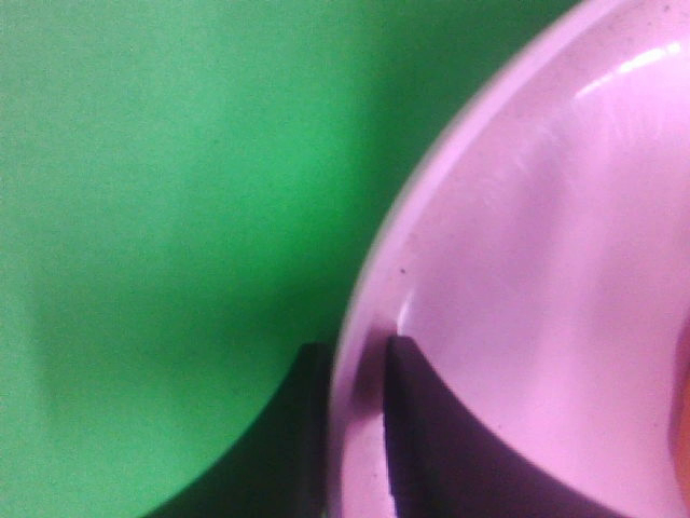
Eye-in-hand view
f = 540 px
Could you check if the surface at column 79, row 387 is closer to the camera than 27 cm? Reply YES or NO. YES
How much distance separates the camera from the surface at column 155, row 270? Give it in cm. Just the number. 11.3
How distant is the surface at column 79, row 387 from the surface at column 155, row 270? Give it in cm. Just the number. 3.1
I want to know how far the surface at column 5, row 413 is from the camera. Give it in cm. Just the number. 11.6
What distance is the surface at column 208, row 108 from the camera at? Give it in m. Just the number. 0.108
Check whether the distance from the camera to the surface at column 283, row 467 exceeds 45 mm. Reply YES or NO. YES
